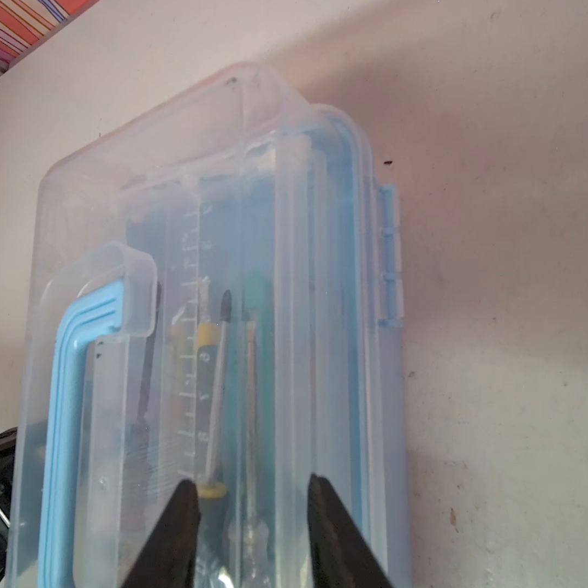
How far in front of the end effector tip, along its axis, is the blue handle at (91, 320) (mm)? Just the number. 60
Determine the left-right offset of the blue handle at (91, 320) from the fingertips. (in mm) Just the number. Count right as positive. -58
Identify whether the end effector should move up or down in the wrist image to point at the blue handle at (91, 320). up
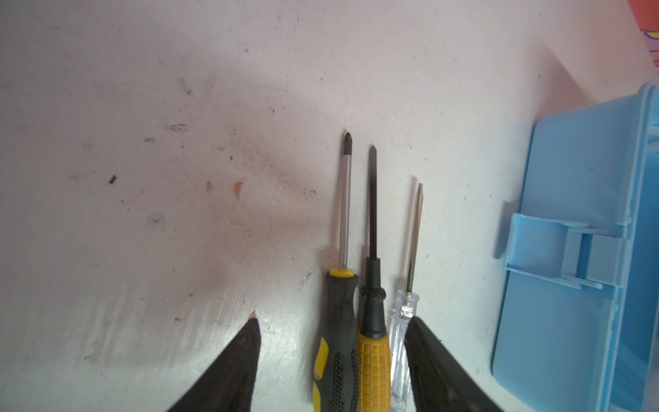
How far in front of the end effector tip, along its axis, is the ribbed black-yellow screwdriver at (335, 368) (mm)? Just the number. 10
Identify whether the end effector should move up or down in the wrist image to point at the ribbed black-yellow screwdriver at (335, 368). down
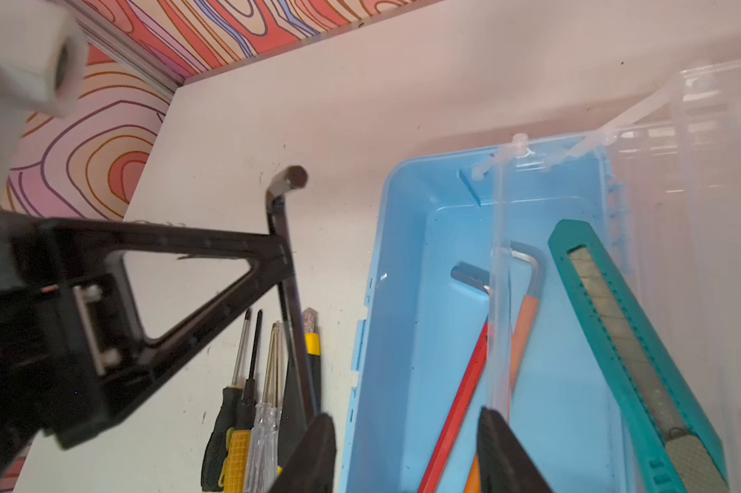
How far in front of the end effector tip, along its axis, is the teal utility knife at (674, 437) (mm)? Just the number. 39
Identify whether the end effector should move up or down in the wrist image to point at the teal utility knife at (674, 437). down
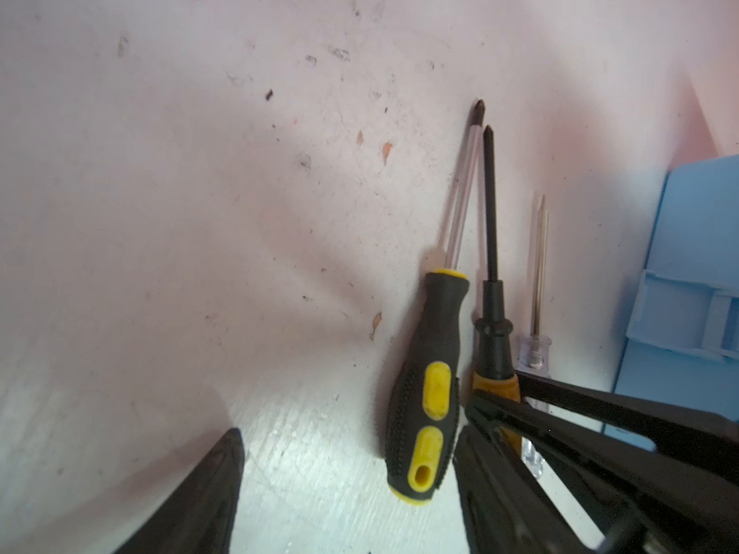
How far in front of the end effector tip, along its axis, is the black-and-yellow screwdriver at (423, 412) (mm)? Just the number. 20
